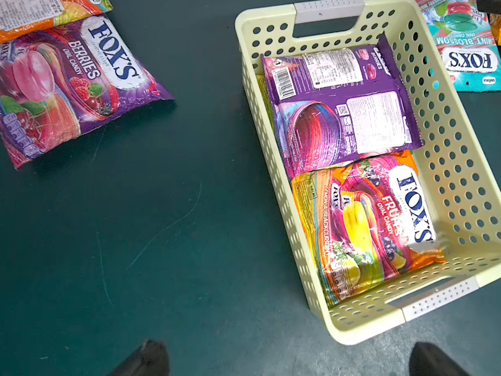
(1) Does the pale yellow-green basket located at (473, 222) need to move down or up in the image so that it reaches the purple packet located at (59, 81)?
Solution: up
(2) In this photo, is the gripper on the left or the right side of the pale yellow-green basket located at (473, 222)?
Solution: left
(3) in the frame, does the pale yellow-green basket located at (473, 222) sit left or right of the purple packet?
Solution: right
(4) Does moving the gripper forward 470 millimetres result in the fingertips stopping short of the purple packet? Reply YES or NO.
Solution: NO
